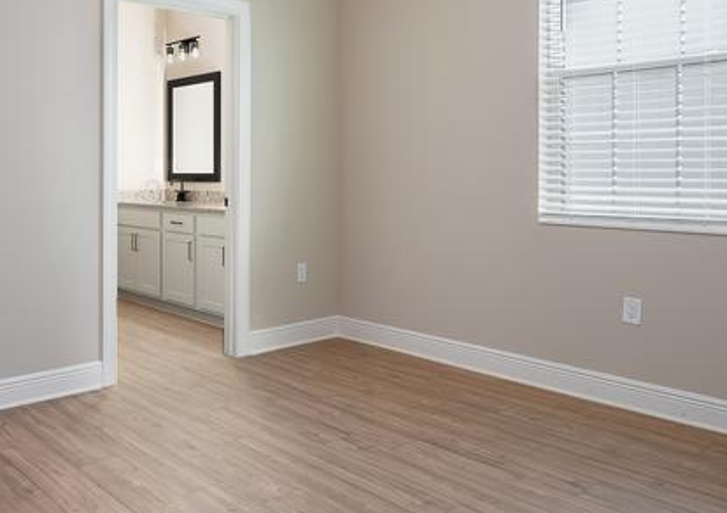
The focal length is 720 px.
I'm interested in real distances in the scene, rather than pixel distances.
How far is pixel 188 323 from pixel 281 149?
158 centimetres

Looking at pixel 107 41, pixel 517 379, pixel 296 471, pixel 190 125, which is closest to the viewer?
pixel 296 471

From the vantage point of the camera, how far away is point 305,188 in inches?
187

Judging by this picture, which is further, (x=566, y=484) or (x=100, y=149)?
(x=100, y=149)

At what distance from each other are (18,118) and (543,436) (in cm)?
277

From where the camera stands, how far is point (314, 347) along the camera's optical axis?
4698mm

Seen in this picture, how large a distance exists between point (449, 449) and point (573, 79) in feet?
6.44

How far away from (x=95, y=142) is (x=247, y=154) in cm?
107

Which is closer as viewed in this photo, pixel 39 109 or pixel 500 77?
pixel 39 109

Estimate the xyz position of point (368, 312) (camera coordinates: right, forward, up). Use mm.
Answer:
(-4, 4854, -345)

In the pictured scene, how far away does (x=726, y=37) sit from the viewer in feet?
11.0

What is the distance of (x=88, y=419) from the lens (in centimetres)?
322

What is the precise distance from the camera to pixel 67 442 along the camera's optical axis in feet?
9.67

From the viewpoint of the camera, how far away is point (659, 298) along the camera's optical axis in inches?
143

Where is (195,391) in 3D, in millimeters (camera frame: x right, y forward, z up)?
(-884, 3701, -680)

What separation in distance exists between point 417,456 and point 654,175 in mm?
1734

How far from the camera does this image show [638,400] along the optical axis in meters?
3.72

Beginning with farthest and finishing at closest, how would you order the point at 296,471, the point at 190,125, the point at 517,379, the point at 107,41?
the point at 190,125 > the point at 517,379 > the point at 107,41 > the point at 296,471

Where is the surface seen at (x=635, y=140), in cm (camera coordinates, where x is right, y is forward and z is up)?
(126, 366, 58)

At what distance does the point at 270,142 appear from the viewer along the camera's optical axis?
14.7 feet

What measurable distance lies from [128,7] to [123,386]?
3.98m

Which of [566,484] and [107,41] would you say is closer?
[566,484]

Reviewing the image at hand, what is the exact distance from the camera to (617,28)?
3.66 metres
